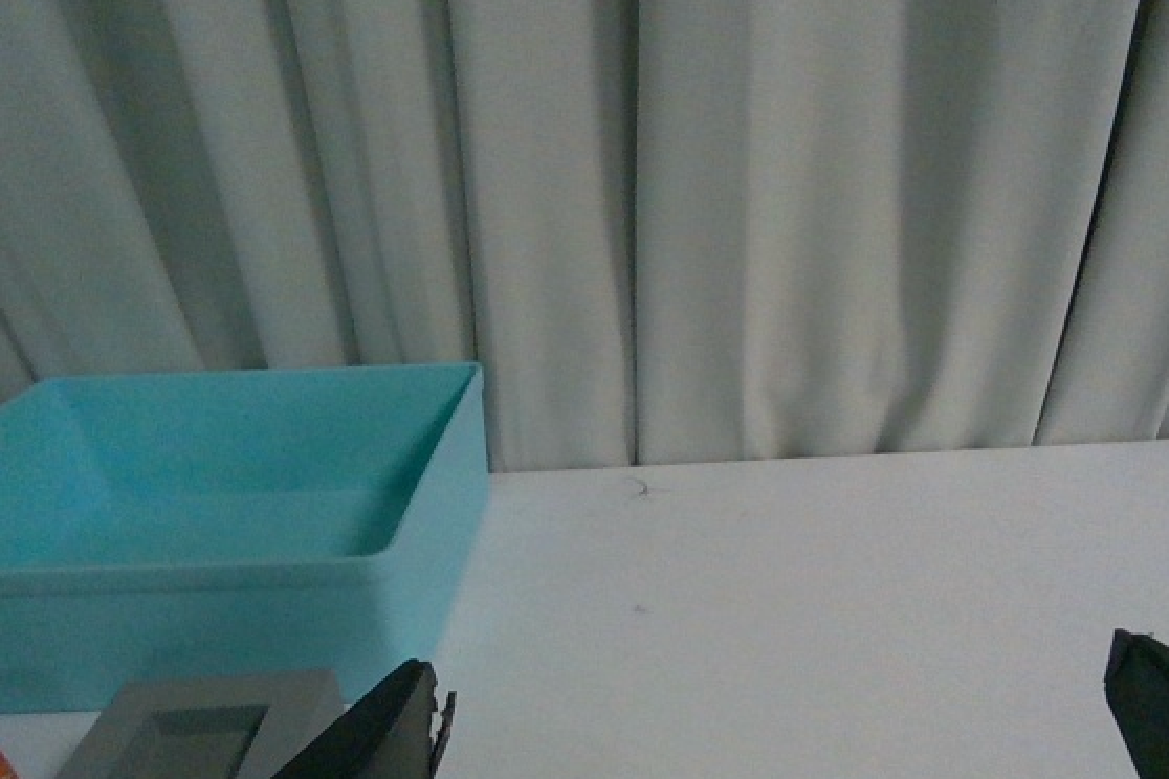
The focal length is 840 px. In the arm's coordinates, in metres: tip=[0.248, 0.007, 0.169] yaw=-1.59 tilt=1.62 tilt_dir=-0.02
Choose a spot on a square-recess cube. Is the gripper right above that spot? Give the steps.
Square-recess cube: pixel (177, 773)
Spot straight below the gripper: below the image
Gap right in the image ~ -0.218 m
Gap up in the image ~ 0.167 m
Image right, in the arm's axes = (cos(yaw), sin(yaw)) = (cos(-1.59), sin(-1.59)) = (-0.019, -1.000)
Image up, in the arm's axes = (-sin(yaw), cos(yaw)) = (1.000, -0.019)
Move = gap right * image right + gap up * image up = -0.218 * (-0.019, -1.000) + 0.167 * (1.000, -0.019) = (0.171, 0.215) m
New position = tip + move = (0.248, 0.007) + (0.171, 0.215) = (0.419, 0.222) m
Length of the move = sqrt(0.171**2 + 0.215**2) = 0.275 m
Lined up (within 0.02 m)? 0.275 >= 0.02, so no
